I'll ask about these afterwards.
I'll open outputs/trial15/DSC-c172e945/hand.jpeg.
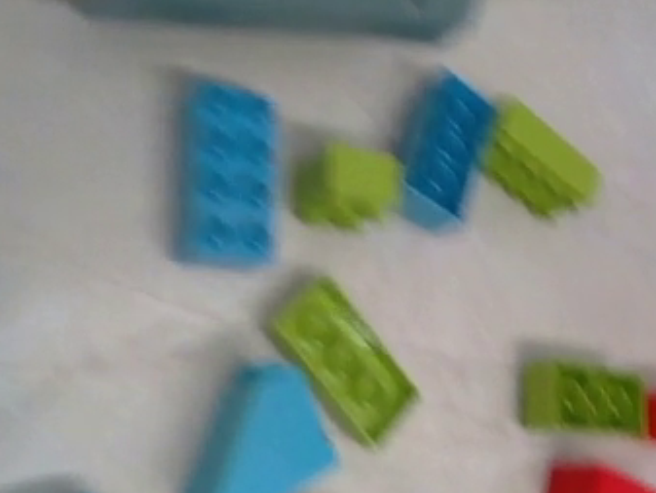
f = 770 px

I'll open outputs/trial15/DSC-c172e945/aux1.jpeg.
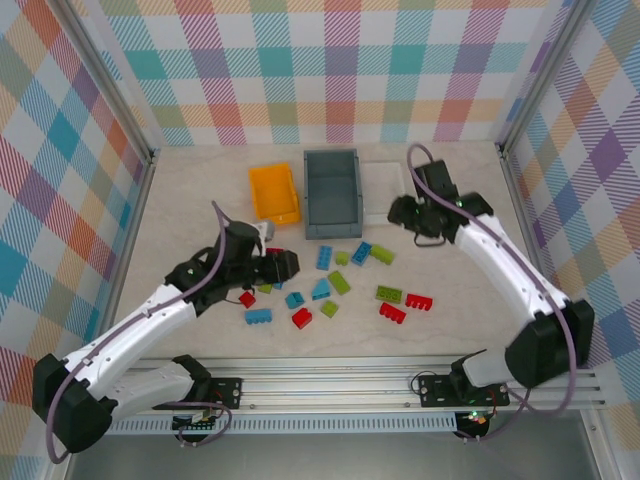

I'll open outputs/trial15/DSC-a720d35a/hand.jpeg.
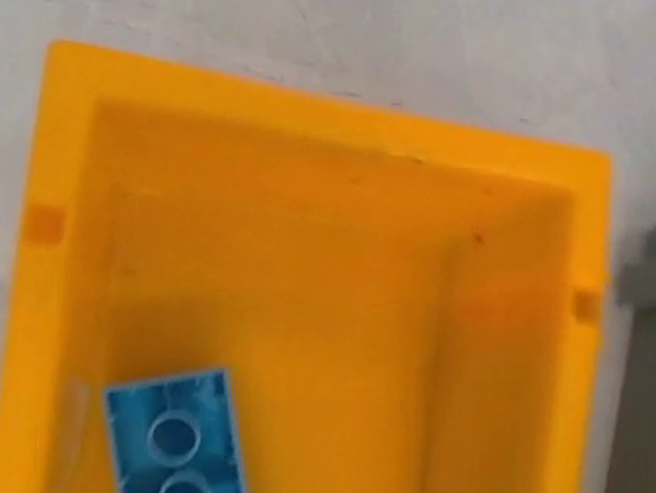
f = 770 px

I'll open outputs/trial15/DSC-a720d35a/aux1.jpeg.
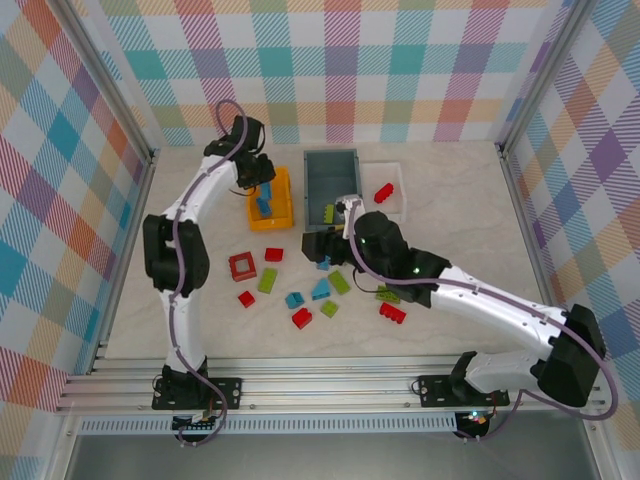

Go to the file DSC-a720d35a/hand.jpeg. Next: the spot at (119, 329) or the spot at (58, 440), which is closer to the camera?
The spot at (58, 440)
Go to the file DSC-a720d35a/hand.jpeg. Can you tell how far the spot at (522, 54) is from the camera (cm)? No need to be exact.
About 25 cm
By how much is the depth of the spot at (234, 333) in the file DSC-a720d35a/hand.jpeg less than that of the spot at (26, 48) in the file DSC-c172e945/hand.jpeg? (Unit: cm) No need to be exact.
5 cm
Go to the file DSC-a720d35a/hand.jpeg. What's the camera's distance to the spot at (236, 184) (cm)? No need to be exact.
About 20 cm
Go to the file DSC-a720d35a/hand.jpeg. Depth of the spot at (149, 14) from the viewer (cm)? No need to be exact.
About 23 cm
